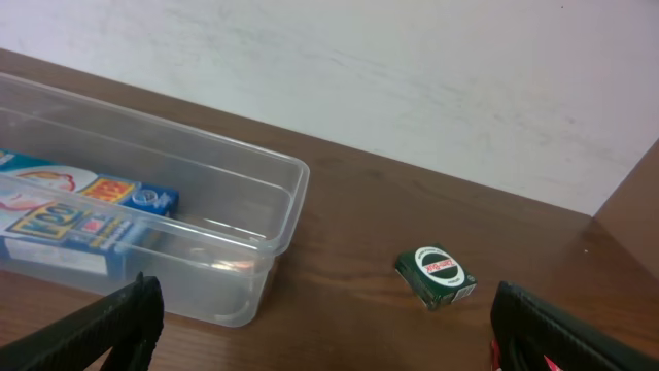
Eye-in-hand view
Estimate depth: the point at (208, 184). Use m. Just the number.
0.33
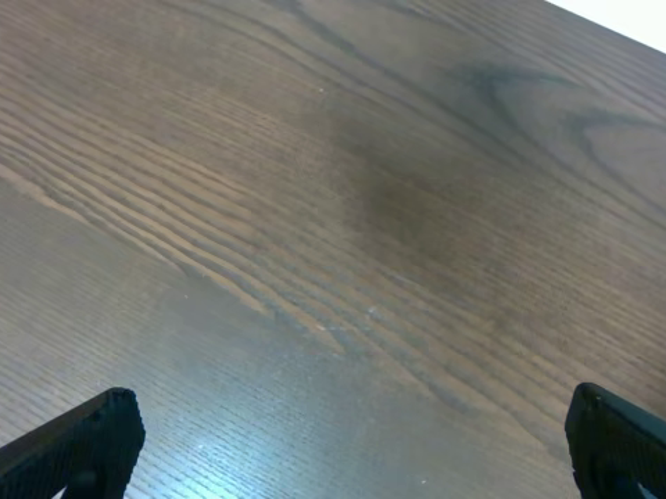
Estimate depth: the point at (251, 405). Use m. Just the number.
0.32
